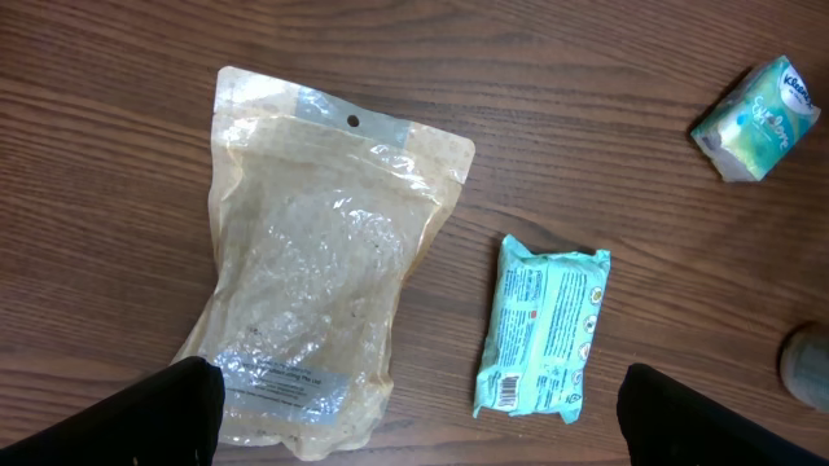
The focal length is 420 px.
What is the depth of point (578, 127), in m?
0.298
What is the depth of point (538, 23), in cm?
28.9
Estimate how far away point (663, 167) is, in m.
0.309
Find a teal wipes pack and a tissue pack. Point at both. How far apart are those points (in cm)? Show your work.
Teal wipes pack: pixel (539, 329), depth ≈ 28.1 cm
Tissue pack: pixel (757, 117), depth ≈ 28.4 cm
Offset across the image ≈ 20.8 cm
Depth offset = 28.4 − 28.1 = 0.3 cm
Total distance = √(offset across the image² + depth offset²) = √(20.8² + 0.3²) = 20.8 cm
